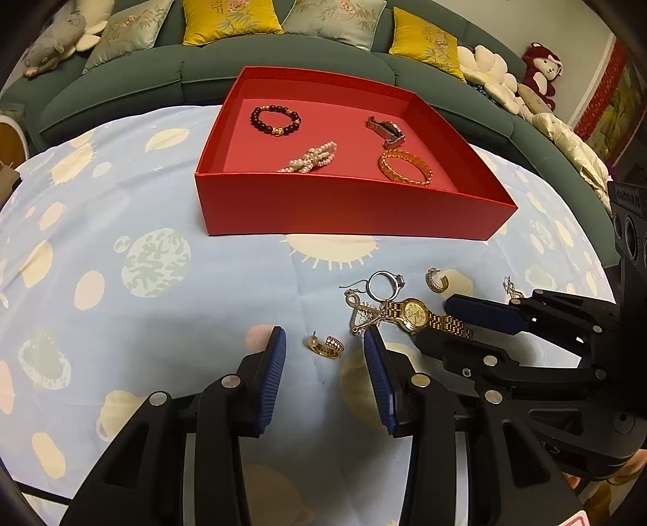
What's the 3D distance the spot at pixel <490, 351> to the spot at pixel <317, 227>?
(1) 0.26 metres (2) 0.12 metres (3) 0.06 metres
(2)
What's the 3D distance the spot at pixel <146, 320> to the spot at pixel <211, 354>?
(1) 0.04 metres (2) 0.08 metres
(1)
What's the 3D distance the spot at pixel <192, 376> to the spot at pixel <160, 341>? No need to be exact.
0.03 metres
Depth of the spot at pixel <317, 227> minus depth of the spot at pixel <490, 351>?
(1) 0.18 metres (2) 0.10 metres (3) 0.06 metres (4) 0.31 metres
(3)
